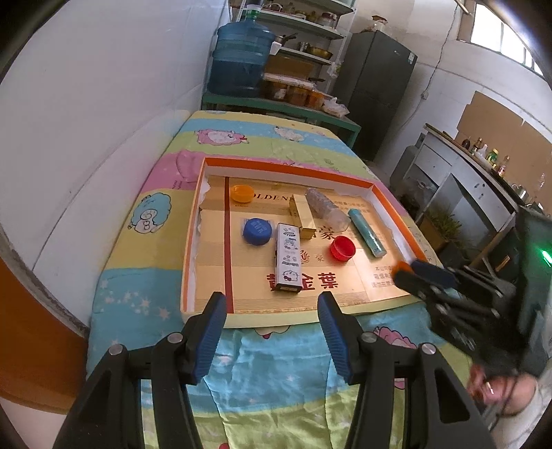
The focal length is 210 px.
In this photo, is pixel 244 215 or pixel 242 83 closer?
pixel 244 215

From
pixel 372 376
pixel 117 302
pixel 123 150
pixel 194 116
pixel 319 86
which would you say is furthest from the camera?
pixel 319 86

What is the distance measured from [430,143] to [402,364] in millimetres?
1599

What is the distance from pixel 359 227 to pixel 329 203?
0.055m

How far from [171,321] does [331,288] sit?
157mm

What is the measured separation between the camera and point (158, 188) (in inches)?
10.24

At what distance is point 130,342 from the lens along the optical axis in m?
0.128

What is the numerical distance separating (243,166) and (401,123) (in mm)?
2352

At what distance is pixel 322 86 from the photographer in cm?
167.2

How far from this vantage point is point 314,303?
0.644 feet

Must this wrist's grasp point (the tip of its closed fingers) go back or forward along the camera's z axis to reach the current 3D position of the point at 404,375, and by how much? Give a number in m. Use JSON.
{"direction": "back", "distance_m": 0.071}

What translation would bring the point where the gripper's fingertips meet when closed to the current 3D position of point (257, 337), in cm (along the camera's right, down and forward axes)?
(-1.3, 4.4, 3.0)

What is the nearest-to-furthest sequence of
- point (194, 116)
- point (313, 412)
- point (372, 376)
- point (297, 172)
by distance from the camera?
point (372, 376)
point (313, 412)
point (297, 172)
point (194, 116)

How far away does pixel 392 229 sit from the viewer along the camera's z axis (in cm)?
30.9

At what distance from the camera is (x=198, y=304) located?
0.168 meters

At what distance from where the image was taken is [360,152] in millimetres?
2041

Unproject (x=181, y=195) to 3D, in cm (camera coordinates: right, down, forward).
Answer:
(-12.1, -6.0, 25.9)

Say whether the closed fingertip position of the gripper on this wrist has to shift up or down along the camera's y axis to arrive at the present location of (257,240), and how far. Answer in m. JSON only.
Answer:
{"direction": "up", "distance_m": 0.035}

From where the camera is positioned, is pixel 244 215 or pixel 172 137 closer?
pixel 244 215

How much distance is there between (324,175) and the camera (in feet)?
1.091

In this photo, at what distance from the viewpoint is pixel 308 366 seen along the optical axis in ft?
0.504

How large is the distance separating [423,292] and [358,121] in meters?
2.159

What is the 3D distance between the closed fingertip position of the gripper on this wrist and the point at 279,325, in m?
0.048

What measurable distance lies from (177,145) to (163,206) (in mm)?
199

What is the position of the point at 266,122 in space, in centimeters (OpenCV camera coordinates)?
(-2.1, -36.6, 58.2)

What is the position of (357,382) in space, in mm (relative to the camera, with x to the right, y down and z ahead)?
(31, 52, 61)

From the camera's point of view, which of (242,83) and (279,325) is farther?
(242,83)
